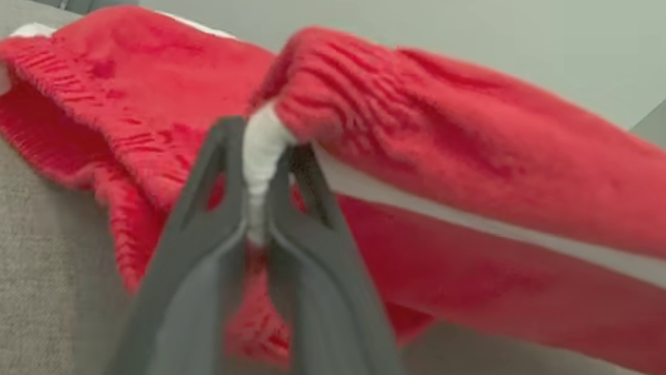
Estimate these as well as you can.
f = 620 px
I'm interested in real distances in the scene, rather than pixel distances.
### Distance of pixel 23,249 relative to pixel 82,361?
3.8 cm

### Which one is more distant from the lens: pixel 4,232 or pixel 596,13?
pixel 596,13

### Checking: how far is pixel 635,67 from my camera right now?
99.9 cm

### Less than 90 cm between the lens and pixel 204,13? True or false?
true

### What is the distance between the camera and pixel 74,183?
19.0 cm

